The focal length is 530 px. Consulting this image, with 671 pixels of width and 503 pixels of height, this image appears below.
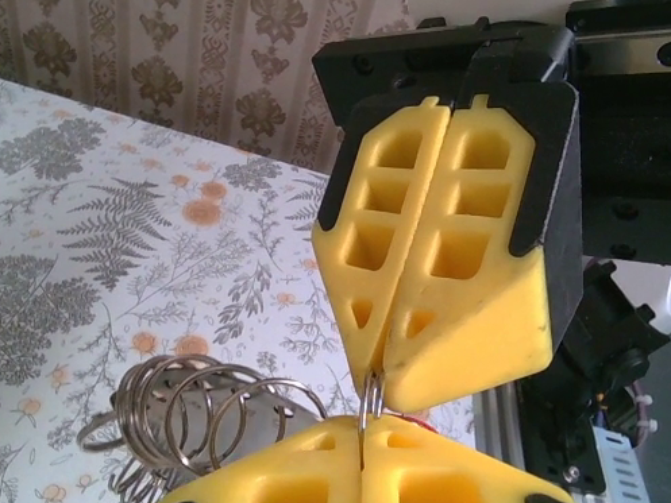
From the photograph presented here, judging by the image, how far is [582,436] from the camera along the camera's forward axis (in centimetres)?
48.0

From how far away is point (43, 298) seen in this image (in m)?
0.453

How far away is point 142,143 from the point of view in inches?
24.87

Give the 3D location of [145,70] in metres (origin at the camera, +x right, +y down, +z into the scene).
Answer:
(-0.248, -0.236, 0.688)

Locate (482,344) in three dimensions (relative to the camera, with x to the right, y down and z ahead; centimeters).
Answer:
(2.8, 1.8, 9.9)

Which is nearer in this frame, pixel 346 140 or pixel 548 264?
pixel 548 264

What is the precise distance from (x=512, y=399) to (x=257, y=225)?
318 mm

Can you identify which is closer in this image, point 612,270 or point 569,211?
point 569,211

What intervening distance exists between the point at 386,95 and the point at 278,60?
56.4 centimetres

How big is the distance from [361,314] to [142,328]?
39.3 cm

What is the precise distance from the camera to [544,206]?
9.6cm

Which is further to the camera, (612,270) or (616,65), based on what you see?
(612,270)

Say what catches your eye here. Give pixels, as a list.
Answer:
- keyring (373, 399)

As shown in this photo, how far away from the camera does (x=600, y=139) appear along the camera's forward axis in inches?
5.17

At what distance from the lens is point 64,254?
1.609ft

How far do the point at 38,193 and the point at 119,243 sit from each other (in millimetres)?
105

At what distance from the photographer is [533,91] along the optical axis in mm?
108

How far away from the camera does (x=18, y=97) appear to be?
2.082 ft
